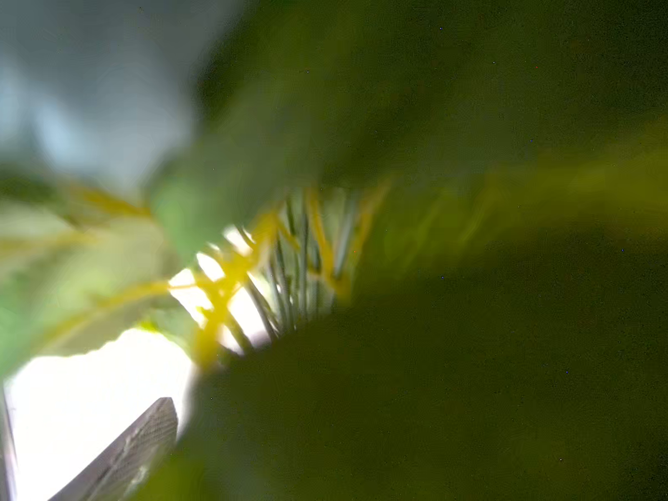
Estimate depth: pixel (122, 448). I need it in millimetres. about 69 mm
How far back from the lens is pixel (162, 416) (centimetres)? about 8.6 cm
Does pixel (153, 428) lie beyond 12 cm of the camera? no
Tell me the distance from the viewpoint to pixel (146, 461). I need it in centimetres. about 7.4 cm
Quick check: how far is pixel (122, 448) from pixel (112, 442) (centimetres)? about 0.3 cm
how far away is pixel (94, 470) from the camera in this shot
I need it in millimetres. about 61 mm
